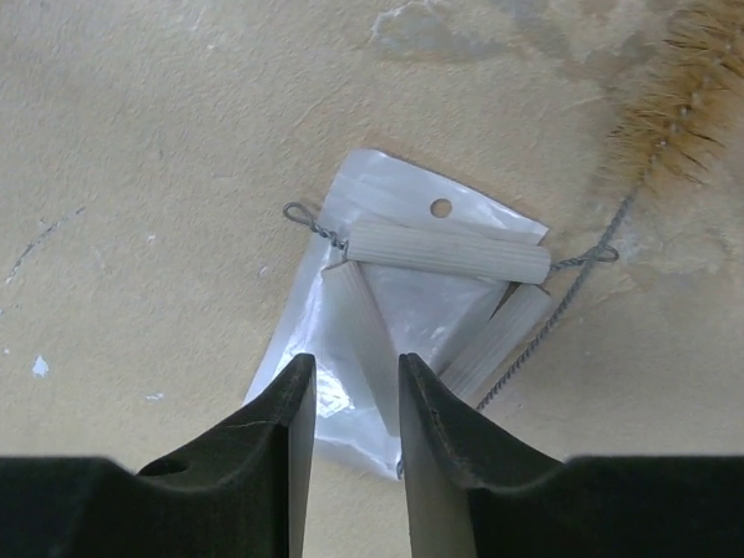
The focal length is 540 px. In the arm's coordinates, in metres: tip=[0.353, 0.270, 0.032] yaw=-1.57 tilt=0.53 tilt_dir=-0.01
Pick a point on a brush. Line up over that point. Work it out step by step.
Brush: pixel (732, 36)
Going straight down, the gripper lands at: (357, 342)
Error right in the image ≈ 0.093 m
Error up in the image ≈ 0.084 m
Image right, in the arm's axes = (cos(yaw), sin(yaw)) = (cos(-1.57), sin(-1.57)) = (0.001, -1.000)
Image up, in the arm's axes = (-sin(yaw), cos(yaw)) = (1.000, 0.001)
Move = error right · image right + error up · image up = 0.093 · (0.001, -1.000) + 0.084 · (1.000, 0.001) = (0.084, -0.093) m
Goal = tip + move = (0.353, 0.270) + (0.084, -0.093) = (0.437, 0.177) m
Length of the move = √(0.084² + (-0.093)²) = 0.125 m
Already lined up (within 0.02 m)? 0.125 ≥ 0.02, so no
